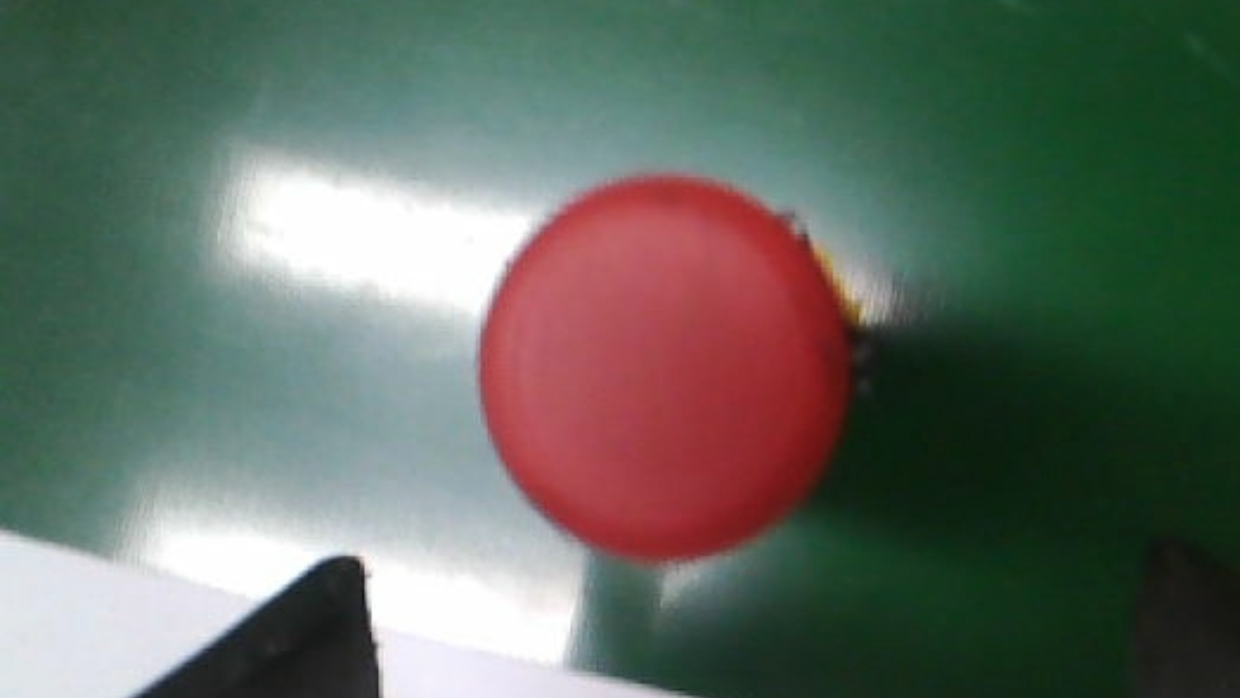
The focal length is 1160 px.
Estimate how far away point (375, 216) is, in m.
0.197
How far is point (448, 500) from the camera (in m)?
0.194
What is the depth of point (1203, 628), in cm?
10.0
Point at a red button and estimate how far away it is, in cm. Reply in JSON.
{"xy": [666, 353], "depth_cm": 9.3}
